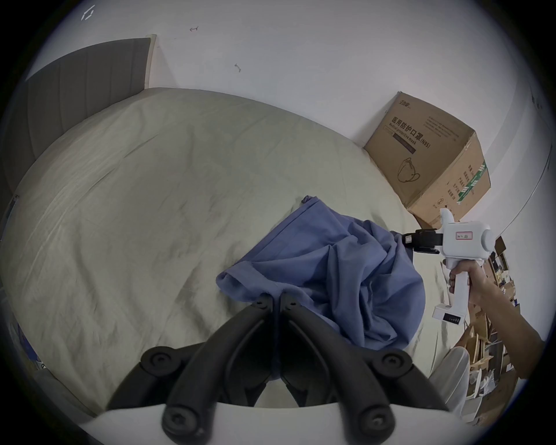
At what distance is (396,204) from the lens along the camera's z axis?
0.541 meters

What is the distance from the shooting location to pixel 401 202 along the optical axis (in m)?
0.612

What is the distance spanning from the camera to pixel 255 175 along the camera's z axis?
311mm

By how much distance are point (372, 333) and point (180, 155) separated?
1.394 ft

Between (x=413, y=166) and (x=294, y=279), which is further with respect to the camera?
(x=413, y=166)

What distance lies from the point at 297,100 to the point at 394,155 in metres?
0.620

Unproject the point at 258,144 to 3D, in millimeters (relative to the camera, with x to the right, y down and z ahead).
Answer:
(-53, -206, 396)

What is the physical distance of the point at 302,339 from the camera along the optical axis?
6.4 cm

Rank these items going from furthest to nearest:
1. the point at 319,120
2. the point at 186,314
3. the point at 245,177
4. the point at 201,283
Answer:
the point at 319,120
the point at 245,177
the point at 201,283
the point at 186,314

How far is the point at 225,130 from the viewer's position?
1.285 feet

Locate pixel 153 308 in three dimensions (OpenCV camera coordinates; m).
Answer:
(-0.132, 0.090, 0.126)

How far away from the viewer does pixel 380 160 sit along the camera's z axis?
2.615 feet

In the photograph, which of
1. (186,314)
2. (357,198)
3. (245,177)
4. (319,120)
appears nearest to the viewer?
(186,314)

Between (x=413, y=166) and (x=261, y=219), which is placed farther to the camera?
(x=413, y=166)

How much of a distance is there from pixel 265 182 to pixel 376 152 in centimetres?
89.5

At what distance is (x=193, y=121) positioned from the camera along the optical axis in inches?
14.69

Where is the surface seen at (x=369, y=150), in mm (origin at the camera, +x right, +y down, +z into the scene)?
(595, -476, 901)

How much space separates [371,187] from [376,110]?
2.288 feet

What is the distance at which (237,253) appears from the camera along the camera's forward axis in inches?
8.04

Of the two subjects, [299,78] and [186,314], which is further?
[299,78]

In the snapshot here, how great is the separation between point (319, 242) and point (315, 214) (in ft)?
0.135

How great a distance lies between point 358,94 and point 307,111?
0.335m

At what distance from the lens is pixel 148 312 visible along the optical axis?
0.395 feet
